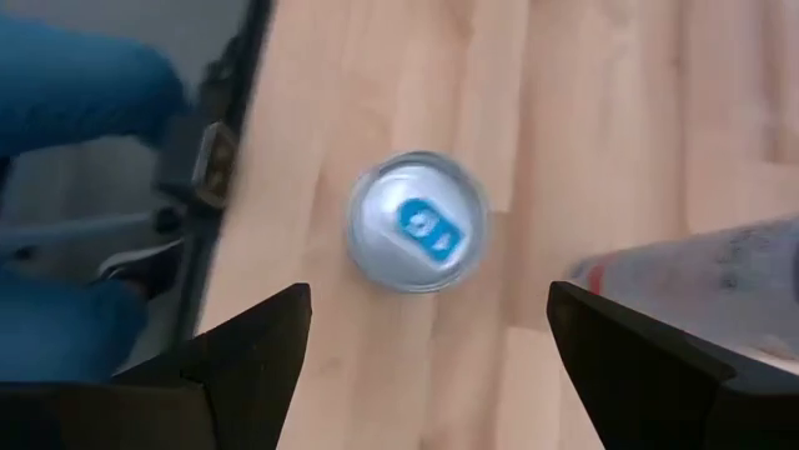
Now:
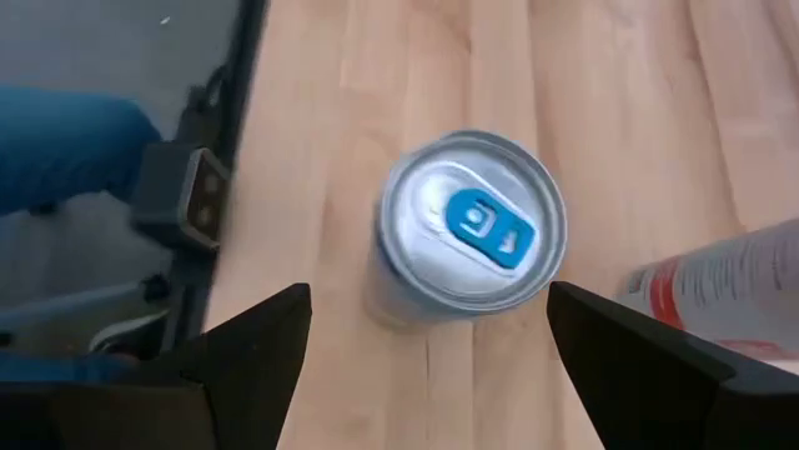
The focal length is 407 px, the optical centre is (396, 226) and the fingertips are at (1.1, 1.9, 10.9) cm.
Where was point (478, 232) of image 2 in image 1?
[421, 232]
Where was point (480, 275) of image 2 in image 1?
[416, 265]
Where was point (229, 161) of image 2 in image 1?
[237, 129]
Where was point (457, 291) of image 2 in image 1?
[398, 276]
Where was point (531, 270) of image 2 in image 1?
[456, 263]
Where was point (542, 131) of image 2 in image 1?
[524, 124]
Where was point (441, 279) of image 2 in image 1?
[388, 267]
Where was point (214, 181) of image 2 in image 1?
[224, 150]
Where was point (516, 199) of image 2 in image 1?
[454, 208]
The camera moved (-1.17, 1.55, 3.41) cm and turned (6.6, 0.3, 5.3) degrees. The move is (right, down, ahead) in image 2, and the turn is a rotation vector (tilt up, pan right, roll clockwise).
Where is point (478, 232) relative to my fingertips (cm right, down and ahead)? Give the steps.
Match in image 1: (421, 232)
Lens distortion: small
Without the rotation = (421, 232) rotated by (-6.6, -0.3, -5.3) degrees = (422, 277)
Disparity in x = 422 - 478 = -56 px
Pixels from centre = 422 - 396 = 26 px
Depth = (focal length · move right - pixels from centre · move ahead) / disparity = (407 · (-1.17) - 26 · 3.41) / (-56) = (-476.19 - 88.66) / (-56) = -564.85 / (-56) = 10.1 cm
Right of the camera = (x - centre x) · depth / focal length = (478 - 396) · 10.1 / 407 = 2.0 cm
Down from the camera = (y - centre y) · depth / focal length = (232 - 226) · 10.1 / 407 = 0.1 cm
From the fingertips = (right, down, depth) - fingertips = (2.0, 0.1, 10.1) - (1.1, 1.9, 10.9) = (0.9, -1.8, -0.8) cm
Between the fingers? no
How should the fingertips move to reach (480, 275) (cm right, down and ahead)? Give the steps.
Match in image 1: (416, 265)
Lens distortion: small
Without the rotation = (416, 265) rotated by (-6.6, -0.3, -5.3) degrees = (420, 311)
Disparity in x = 420 - 480 = -60 px
Pixels from centre = 420 - 396 = 24 px
Depth = (focal length · move right - pixels from centre · move ahead) / disparity = (407 · (-1.17) - 24 · 3.41) / (-60) = (-476.19 - 81.84) / (-60) = -558.03 / (-60) = 9.3 cm
Right of the camera = (x - centre x) · depth / focal length = (480 - 396) · 9.3 / 407 = 1.9 cm
Down from the camera = (y - centre y) · depth / focal length = (275 - 226) · 9.3 / 407 = 1.1 cm
From the fingertips = (right, down, depth) - fingertips = (1.9, 1.1, 9.3) - (1.1, 1.9, 10.9) = (0.8, -0.8, -1.6) cm
Between the fingers? maybe
